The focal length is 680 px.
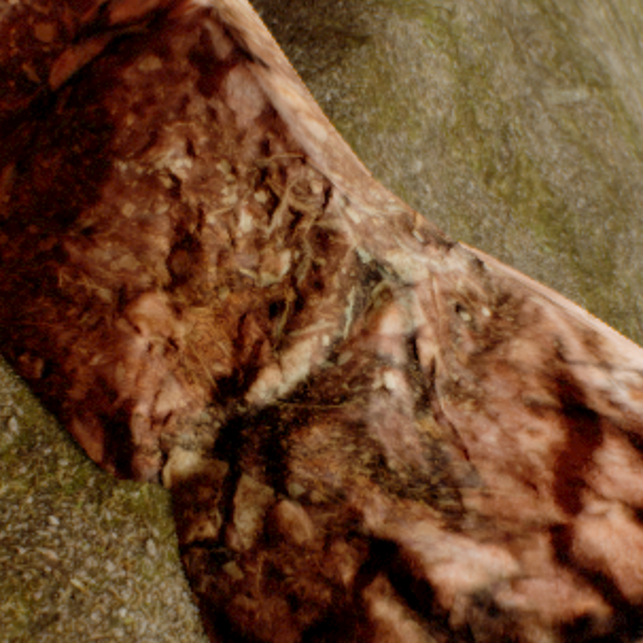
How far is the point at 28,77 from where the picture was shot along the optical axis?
710 cm

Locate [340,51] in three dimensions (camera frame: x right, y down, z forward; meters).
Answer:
(0.22, -3.37, 8.93)

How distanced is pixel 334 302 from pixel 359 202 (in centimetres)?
108

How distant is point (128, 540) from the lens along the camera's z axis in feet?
15.9

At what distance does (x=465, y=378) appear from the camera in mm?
6035

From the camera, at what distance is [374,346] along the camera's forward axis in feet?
19.0

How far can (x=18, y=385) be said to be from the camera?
5.46m

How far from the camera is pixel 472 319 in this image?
21.1 ft

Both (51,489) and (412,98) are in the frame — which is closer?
(51,489)

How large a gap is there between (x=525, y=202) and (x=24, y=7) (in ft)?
22.1

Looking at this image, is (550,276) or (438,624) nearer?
(438,624)

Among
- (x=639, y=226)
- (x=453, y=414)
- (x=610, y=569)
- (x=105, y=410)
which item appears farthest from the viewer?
(x=639, y=226)

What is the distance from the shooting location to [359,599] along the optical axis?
461cm

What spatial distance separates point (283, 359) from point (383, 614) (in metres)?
2.16

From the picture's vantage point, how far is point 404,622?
4.57 m

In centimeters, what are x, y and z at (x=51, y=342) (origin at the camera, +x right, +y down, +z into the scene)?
(-226, 20, 557)

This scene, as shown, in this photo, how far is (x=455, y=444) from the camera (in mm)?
5539

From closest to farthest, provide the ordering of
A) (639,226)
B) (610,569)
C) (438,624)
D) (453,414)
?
(438,624) < (610,569) < (453,414) < (639,226)

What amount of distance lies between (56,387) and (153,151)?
2.19 meters

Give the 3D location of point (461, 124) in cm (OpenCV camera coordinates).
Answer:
(190, -267, 971)

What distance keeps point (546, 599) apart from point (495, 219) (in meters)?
5.69

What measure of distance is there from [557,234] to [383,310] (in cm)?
484
